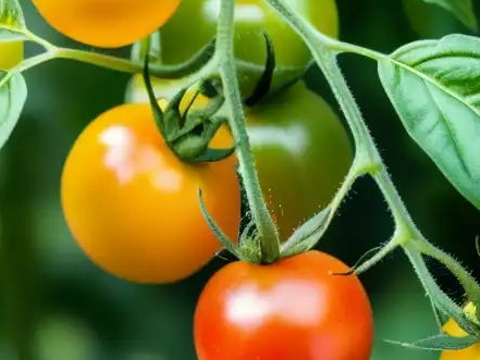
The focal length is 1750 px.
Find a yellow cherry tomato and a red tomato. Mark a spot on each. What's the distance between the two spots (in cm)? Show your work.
Yellow cherry tomato: pixel (143, 199), depth: about 28.6 cm
Red tomato: pixel (284, 336), depth: about 27.7 cm
Difference in the image plane: about 3.2 cm
Depth difference = 28.6 - 27.7 = 0.9 cm
Distance = sqrt(difference in the image plane^2 + depth difference^2) = sqrt(3.2^2 + 0.9^2) = 3.3 cm
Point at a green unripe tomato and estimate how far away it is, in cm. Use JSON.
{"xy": [254, 15], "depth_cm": 31.1}
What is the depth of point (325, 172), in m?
0.313
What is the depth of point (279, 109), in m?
0.312
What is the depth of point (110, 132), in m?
0.292
